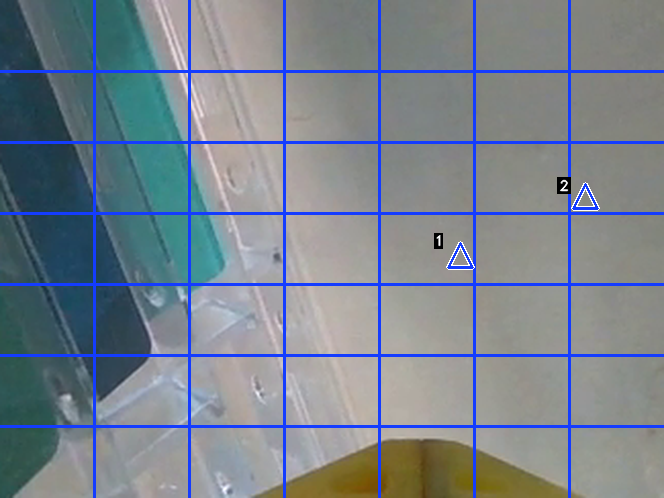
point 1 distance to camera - 137mm
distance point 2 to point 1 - 32mm
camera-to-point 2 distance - 110mm
